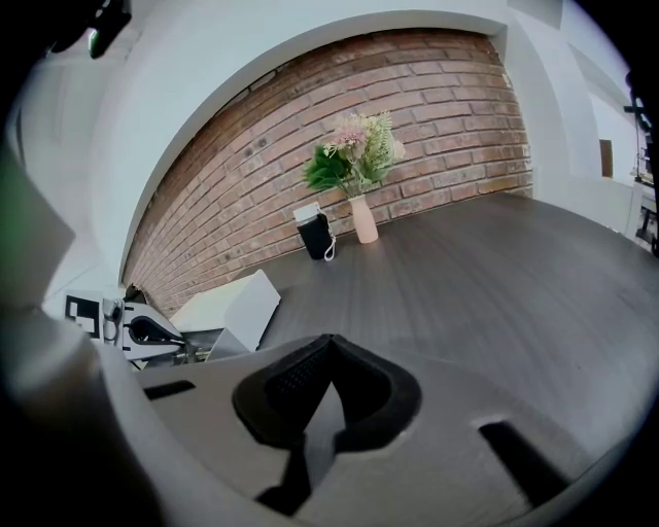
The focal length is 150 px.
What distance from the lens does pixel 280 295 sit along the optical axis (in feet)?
1.144

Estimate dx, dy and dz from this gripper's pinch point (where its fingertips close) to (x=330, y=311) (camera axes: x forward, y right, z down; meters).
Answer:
(0.138, 0.004, 0.034)

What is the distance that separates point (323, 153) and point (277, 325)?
371mm

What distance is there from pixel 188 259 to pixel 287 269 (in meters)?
0.854

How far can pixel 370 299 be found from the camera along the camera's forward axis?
234 millimetres

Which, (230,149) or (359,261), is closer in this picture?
(359,261)

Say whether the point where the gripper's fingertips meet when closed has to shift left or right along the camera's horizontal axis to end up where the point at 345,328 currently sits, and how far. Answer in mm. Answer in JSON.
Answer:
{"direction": "right", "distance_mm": 26}

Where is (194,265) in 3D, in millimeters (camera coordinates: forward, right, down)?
(813, -892, 46)

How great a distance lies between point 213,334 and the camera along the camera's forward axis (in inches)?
8.40

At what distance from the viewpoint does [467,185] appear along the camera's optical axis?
41.8 centimetres

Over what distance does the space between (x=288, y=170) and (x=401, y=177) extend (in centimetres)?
39.3

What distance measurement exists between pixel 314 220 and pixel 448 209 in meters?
0.427

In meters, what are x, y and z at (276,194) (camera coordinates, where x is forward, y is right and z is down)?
(0.554, -0.212, -0.247)

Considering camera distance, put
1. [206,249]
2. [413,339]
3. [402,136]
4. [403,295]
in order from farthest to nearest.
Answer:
[206,249]
[402,136]
[403,295]
[413,339]

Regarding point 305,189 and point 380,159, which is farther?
point 305,189

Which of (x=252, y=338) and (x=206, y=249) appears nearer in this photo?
(x=252, y=338)

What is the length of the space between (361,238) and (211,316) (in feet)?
1.295

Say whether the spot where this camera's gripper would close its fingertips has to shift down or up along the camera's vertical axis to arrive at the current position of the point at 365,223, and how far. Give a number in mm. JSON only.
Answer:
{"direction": "up", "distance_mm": 146}

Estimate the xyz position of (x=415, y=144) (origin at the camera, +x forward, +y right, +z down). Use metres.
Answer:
(0.404, 0.274, -0.371)

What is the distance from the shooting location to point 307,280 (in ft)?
1.211

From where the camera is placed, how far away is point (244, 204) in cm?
58.9

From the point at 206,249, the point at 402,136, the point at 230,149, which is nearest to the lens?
the point at 402,136

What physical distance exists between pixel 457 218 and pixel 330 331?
42.6 cm

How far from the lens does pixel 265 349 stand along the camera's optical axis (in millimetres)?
202

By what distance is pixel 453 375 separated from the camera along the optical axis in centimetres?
9.8

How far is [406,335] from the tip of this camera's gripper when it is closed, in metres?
0.111

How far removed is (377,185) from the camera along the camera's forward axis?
0.488 meters
